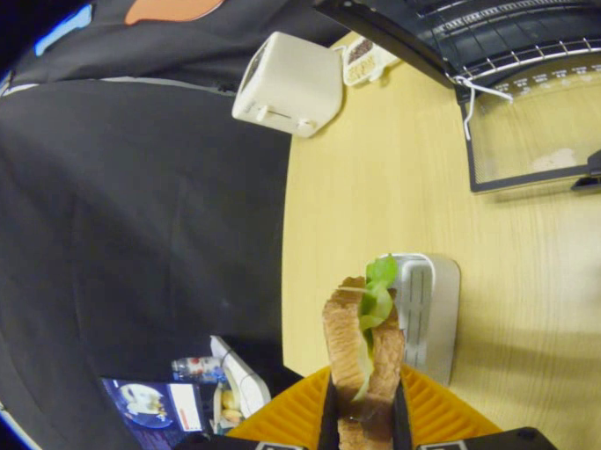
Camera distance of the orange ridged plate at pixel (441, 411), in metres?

About 0.073 m

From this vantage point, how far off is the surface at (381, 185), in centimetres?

About 33.2 cm

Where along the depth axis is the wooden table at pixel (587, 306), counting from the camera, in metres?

About 0.105 m

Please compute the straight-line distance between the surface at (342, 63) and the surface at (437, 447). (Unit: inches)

About 23.2 in

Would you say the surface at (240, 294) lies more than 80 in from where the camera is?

No

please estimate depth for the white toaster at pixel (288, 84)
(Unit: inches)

About 14.9 in

